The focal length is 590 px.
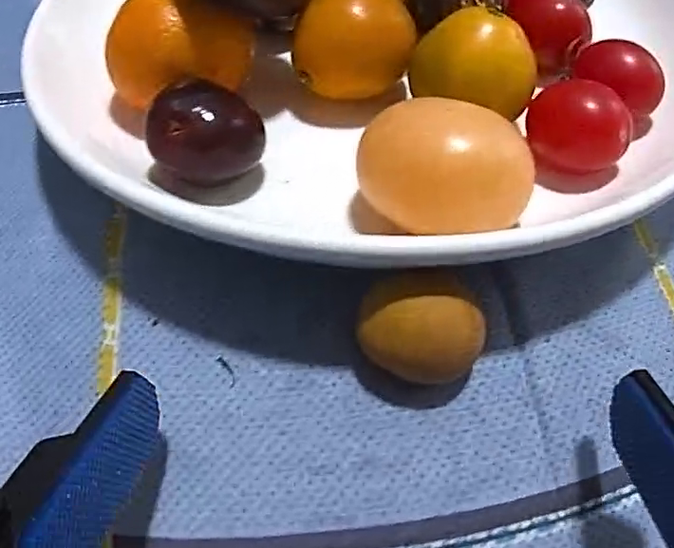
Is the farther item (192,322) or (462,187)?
(192,322)

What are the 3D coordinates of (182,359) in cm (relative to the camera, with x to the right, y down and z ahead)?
(-3.9, 2.2, 14.3)

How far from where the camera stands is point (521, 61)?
150 mm

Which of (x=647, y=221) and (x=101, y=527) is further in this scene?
(x=647, y=221)

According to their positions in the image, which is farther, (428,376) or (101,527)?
(428,376)

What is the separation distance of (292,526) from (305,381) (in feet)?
0.117

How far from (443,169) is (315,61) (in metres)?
0.062

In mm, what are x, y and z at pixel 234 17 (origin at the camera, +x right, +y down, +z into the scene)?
(-31, -73, 155)

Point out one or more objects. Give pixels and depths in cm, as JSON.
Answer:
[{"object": "plate", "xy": [667, 12], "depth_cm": 18.9}, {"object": "loose fruit", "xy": [421, 326], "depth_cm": 12.0}]

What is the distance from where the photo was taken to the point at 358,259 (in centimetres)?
11.5

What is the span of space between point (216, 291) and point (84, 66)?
0.096 meters

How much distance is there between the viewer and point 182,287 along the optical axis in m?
0.154

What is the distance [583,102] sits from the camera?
0.473ft

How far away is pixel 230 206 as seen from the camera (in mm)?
151

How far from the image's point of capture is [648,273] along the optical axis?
153 mm

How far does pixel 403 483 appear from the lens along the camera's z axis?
124 mm

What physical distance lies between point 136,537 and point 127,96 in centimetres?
12.2

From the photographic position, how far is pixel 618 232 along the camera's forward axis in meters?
0.160
